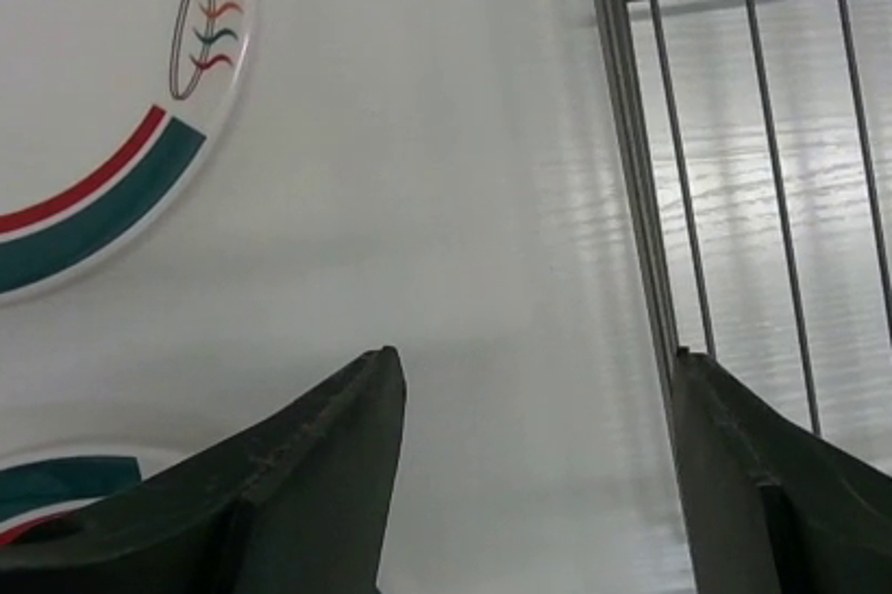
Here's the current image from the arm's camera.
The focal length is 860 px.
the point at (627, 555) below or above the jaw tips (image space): below
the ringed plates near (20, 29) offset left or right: left: 0.162 m
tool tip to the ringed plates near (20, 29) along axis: 0.143 m
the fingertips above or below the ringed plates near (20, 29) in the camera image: below
